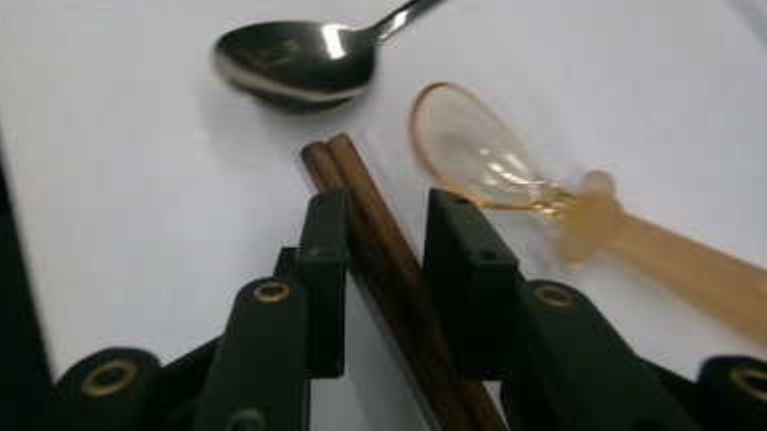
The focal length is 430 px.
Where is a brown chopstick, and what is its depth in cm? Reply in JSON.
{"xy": [461, 404], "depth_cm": 8.2}
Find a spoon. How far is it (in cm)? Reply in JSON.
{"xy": [475, 156], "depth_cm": 12.3}
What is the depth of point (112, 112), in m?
0.121
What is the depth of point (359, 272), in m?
0.095
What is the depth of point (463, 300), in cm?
7.2
